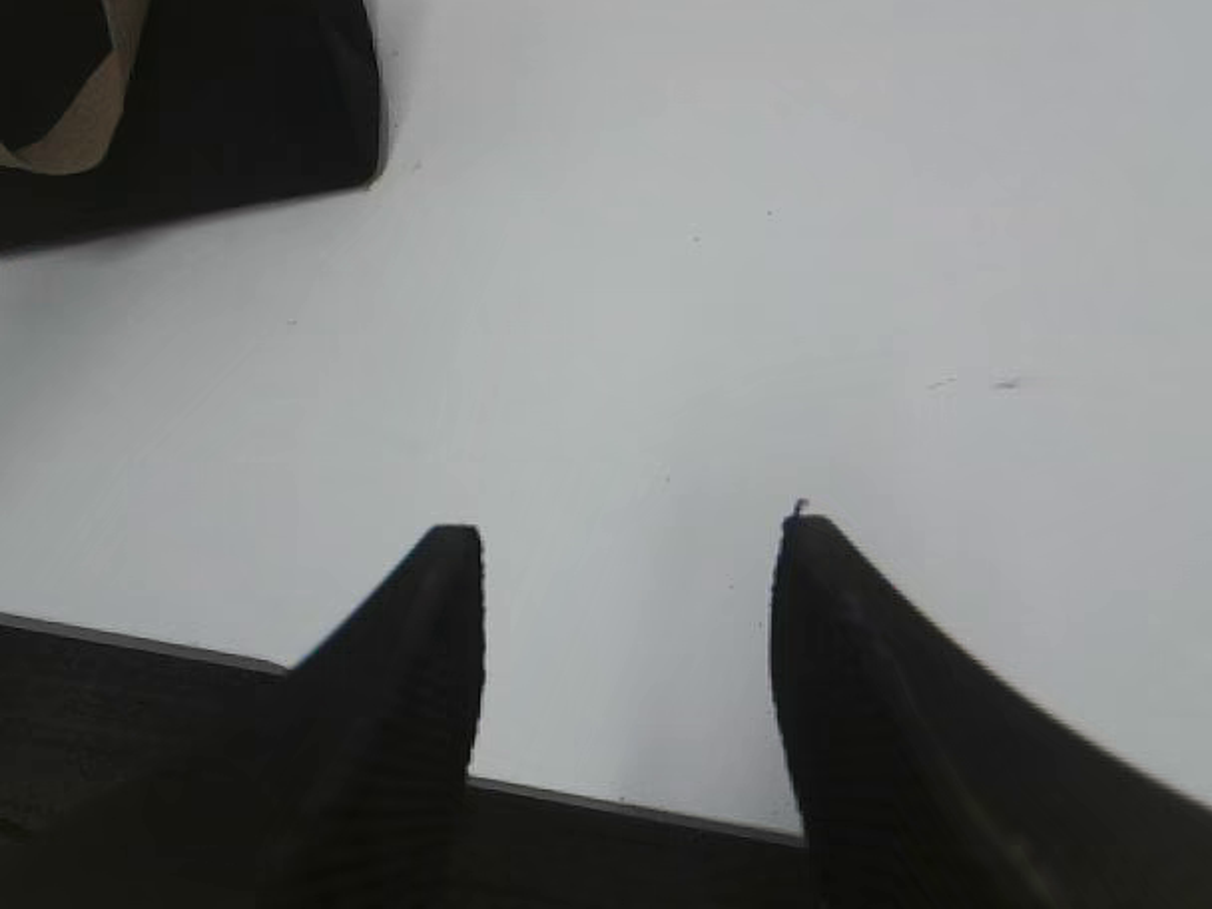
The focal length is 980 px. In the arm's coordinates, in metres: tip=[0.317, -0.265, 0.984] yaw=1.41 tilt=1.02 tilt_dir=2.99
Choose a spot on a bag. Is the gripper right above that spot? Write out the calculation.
Bag: pixel (202, 92)
Spot straight below the gripper: (631, 867)
Offset right in the picture ≈ -0.169 m
Offset up in the picture ≈ 0.278 m
Picture right, in the arm's axes = (cos(yaw), sin(yaw)) = (cos(1.41), sin(1.41)) = (0.160, 0.987)
Picture up, in the arm's axes = (-sin(yaw), cos(yaw)) = (-0.987, 0.160)
Move = offset right · picture right + offset up · picture up = -0.169 · (0.160, 0.987) + 0.278 · (-0.987, 0.160) = (-0.301, -0.122) m
Goal = tip + move = (0.317, -0.265) + (-0.301, -0.122) = (0.016, -0.387) m
Distance to move = √((-0.301)² + (-0.122)²) = 0.325 m
Lined up (within 0.02 m)? 0.325 ≥ 0.02, so no
